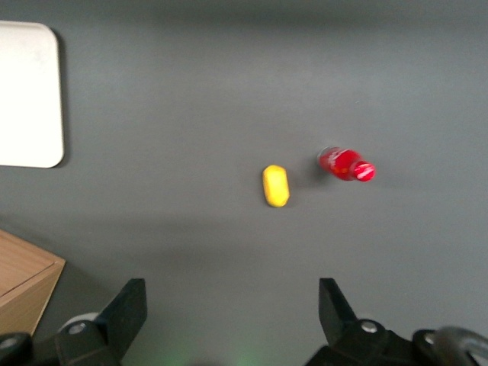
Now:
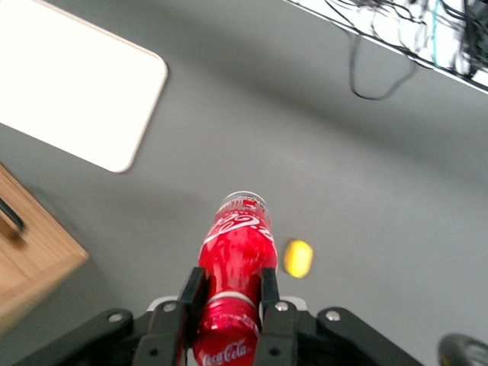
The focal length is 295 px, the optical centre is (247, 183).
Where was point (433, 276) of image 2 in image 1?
[436, 149]
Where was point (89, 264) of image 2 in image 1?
[71, 270]
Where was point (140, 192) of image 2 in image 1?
[88, 178]
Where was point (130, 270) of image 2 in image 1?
[112, 261]
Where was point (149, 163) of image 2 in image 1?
[83, 145]
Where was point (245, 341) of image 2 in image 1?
moved
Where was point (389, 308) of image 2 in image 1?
[399, 203]
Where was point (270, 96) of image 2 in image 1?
[175, 20]
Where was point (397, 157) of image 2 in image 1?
[344, 30]
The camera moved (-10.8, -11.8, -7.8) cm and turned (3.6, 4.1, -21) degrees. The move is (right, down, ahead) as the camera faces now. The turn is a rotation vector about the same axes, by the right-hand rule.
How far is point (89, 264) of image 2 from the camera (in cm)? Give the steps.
Same point in image 1: (71, 270)
Lens distortion: small
Corrected for the turn = (71, 270) rotated by (-3.6, -4.1, 21) degrees = (14, 217)
Disparity in x = 14 − 89 = -75 px
Pixels from centre = 14 − 247 = -233 px
Depth = (focal length × move right − pixels from centre × move ahead) / disparity = (295 × (-10.8) − (-233) × (-7.8)) / (-75) = (-3186 − 1817.4) / (-75) = -5003.4 / (-75) = 66.7 cm
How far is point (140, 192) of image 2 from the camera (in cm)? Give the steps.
Same point in image 1: (88, 178)
Lens distortion: small
Corrected for the turn = (88, 178) rotated by (-3.6, -4.1, 21) degrees = (71, 134)
Disparity in x = 71 − 140 = -69 px
Pixels from centre = 71 − 247 = -176 px
Depth = (focal length × move right − pixels from centre × move ahead) / disparity = (295 × (-10.8) − (-176) × (-7.8)) / (-69) = (-3186 − 1372.8) / (-69) = -4558.8 / (-69) = 66.1 cm
